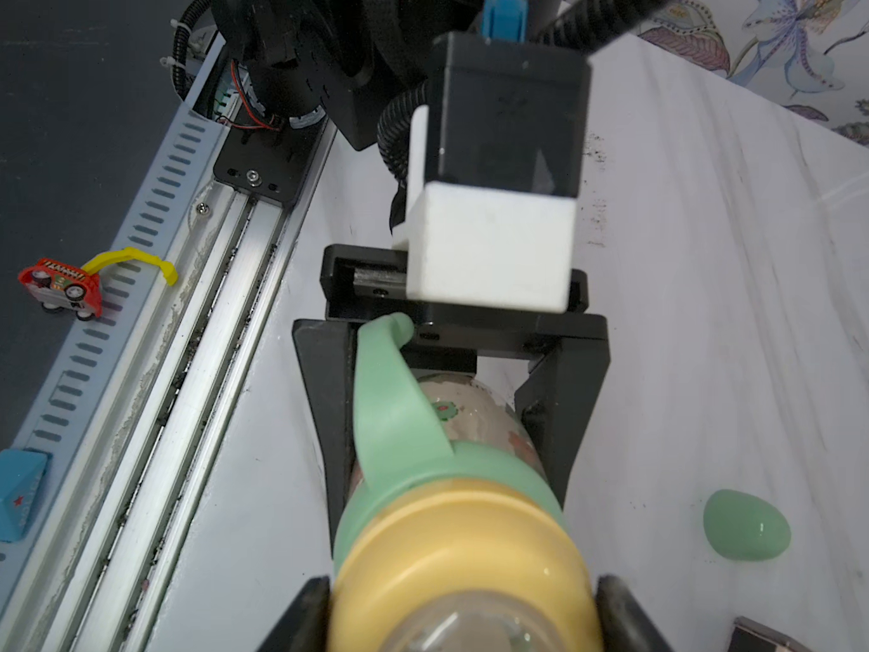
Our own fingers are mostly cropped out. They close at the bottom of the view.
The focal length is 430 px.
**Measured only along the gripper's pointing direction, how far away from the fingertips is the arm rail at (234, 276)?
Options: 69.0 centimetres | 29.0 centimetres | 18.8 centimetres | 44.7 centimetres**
29.0 centimetres

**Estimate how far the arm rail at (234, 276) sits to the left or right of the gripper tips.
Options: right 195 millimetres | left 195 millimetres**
left 195 millimetres

